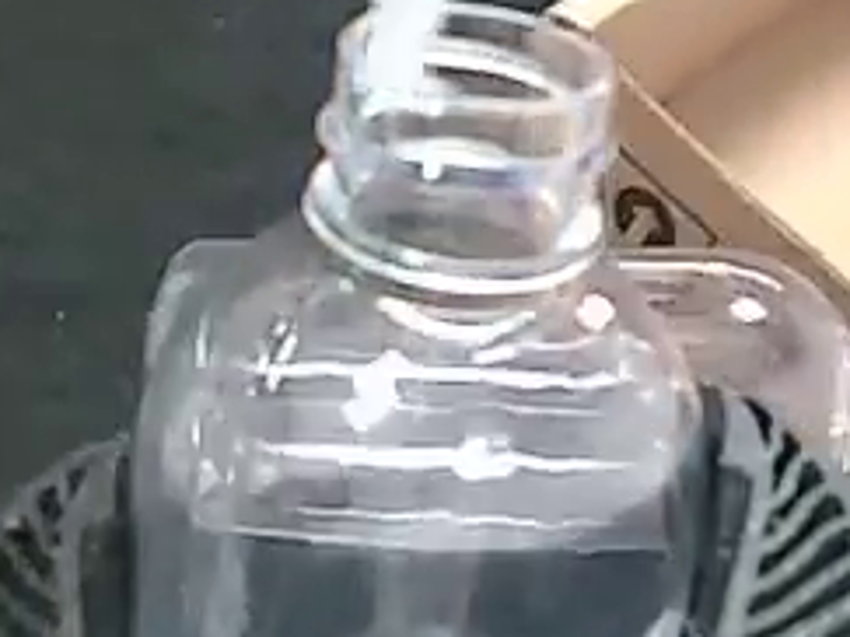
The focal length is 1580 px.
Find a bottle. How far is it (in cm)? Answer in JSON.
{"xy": [414, 498], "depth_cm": 11.1}
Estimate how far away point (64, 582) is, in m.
0.106
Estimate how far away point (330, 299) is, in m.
0.116
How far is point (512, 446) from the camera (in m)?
0.112
